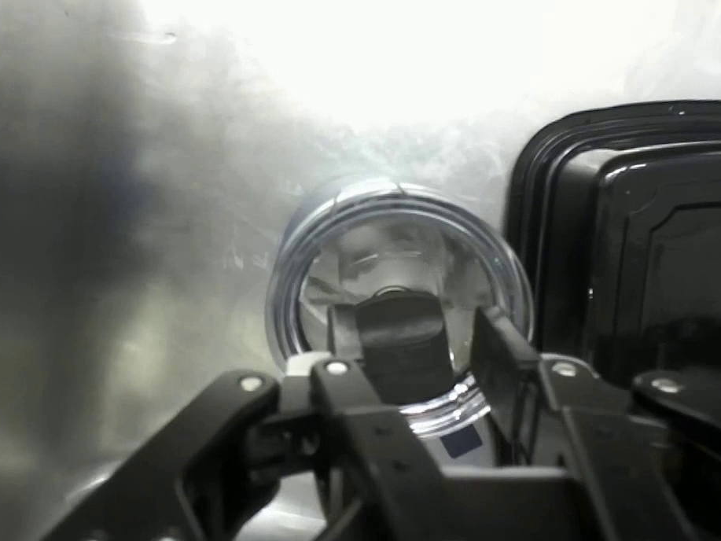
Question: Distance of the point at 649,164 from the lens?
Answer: Estimated at 25.4 centimetres.

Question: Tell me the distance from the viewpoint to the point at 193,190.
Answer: Somewhere near 29.0 centimetres.

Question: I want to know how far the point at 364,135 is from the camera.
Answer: The camera is 28.9 centimetres from the point at 364,135.

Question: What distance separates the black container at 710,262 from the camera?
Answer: About 26.4 centimetres.

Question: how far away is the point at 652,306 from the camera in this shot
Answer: I'd say 26.8 centimetres.

